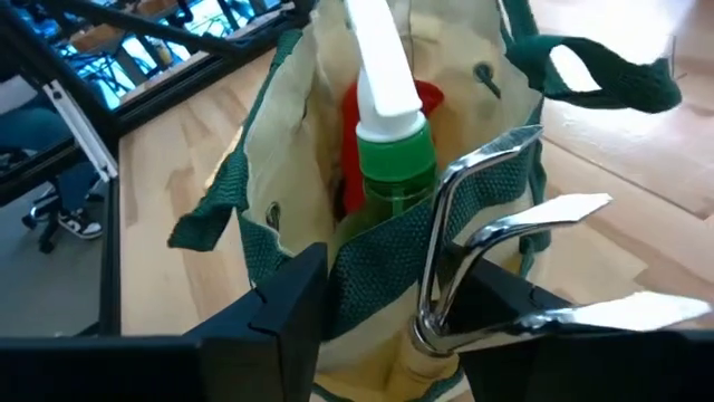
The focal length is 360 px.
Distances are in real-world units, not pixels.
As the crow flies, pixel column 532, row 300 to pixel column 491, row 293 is 0.8 cm.
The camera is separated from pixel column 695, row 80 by 26.9 cm.
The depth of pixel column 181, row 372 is 3.4 cm.
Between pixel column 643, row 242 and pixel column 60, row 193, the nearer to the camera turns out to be pixel column 643, row 242.
